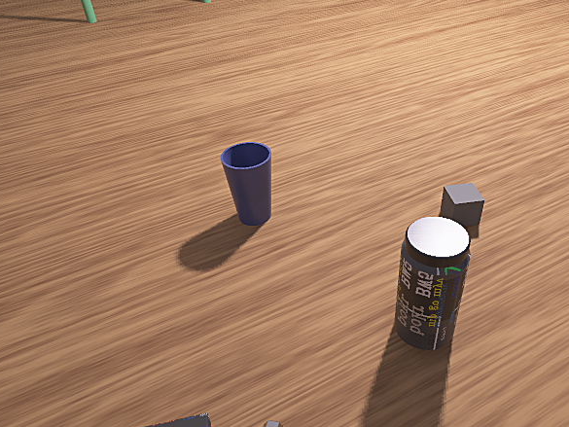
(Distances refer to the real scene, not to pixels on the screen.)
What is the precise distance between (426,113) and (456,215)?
1.171ft

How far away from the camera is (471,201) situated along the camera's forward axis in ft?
2.150

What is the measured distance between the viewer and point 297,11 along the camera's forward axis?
5.093 feet

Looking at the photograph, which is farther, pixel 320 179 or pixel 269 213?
pixel 320 179

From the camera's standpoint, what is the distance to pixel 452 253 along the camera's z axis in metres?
0.441

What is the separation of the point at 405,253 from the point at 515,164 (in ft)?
1.435

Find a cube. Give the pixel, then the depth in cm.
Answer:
(462,203), 65.6 cm

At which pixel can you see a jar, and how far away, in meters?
(431, 281), 0.456 meters

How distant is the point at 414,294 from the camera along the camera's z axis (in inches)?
18.79

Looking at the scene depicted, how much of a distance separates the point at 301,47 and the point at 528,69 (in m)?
0.575

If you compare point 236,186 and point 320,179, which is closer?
point 236,186

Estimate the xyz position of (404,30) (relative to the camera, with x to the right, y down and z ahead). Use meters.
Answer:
(0.340, -0.520, 1.349)

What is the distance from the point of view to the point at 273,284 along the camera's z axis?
626mm

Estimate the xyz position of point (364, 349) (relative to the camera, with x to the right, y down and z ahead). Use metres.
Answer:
(0.089, 0.152, 0.536)

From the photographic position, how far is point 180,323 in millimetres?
590

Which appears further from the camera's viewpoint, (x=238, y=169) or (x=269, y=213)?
(x=269, y=213)

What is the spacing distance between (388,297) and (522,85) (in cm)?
70.5

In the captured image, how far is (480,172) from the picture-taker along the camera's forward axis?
2.567 ft

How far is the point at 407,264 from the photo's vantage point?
46.7 centimetres

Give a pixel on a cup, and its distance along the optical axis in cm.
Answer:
(249, 180), 66.1 cm
